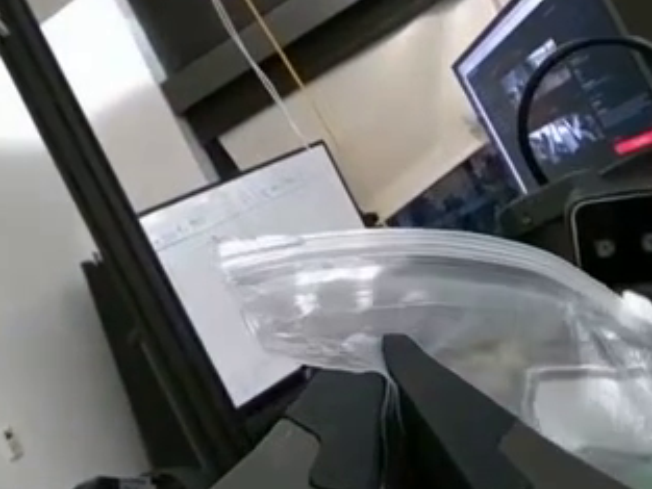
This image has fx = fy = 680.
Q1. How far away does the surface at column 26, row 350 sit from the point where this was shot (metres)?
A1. 3.00

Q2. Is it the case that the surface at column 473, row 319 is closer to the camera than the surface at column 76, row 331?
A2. yes

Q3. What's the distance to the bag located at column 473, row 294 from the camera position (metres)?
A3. 0.13

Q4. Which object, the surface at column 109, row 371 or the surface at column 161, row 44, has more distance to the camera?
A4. surface at column 161, row 44

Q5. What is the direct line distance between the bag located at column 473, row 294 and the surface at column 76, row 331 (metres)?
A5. 3.38

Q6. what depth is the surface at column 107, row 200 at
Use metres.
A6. 0.59

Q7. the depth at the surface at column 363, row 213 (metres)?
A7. 3.74

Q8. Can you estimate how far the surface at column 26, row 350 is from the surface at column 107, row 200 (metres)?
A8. 2.71

